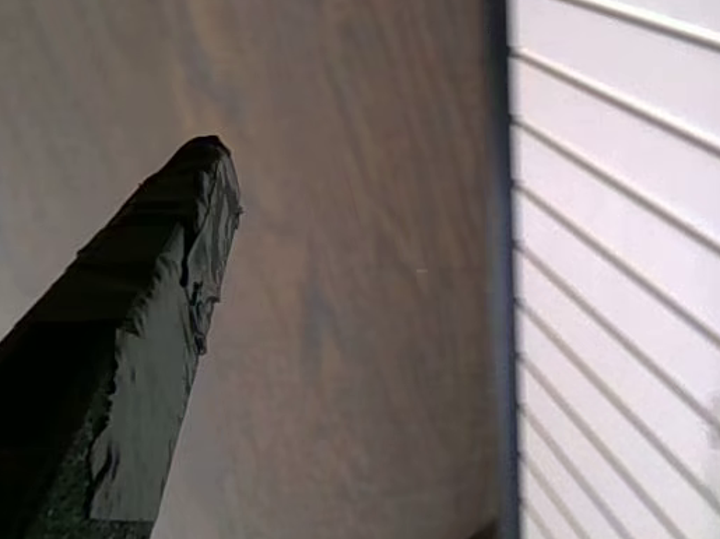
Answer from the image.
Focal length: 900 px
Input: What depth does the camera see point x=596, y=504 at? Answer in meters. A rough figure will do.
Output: 0.26 m
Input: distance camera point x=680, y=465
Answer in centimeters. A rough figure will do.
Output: 20 cm
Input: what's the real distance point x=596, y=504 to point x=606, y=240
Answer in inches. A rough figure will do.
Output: 3 in
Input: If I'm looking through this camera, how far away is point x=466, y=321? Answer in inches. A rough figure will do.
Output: 17 in
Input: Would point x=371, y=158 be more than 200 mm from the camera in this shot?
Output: Yes
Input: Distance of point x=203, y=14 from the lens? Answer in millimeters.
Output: 350 mm
